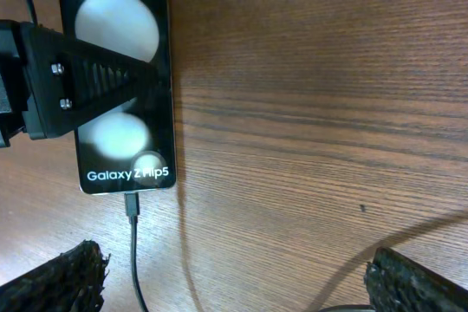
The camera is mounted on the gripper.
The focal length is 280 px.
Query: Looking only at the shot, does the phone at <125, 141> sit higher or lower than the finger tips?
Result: The phone at <125, 141> is higher in the shot.
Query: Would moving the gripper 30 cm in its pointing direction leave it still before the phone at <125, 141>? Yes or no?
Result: No.
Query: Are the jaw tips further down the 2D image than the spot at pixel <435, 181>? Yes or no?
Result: Yes.
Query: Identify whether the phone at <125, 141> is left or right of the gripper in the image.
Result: Left for the phone at <125, 141>.
